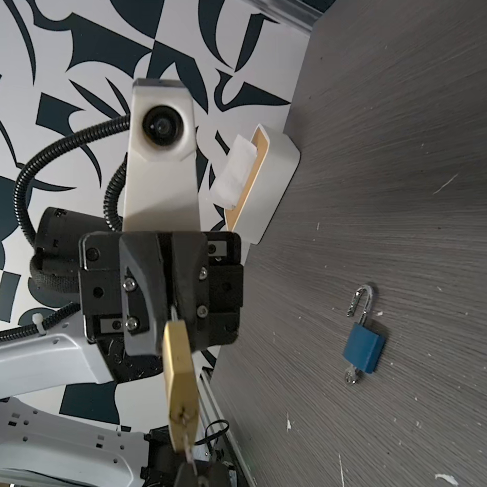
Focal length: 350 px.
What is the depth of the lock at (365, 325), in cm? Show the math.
True size: about 8.0 cm
Opposite edges: (361, 372), (369, 284)
Size in pixels = sqrt((369 - 361)^2 + (372 - 284)^2) = 88 px
Distance from the camera = focal length * true size / size in pixels = 350 * 8.0 / 88 = 31.8 cm
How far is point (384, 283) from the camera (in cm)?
33.0
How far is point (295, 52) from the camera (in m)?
0.74
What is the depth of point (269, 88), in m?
0.74
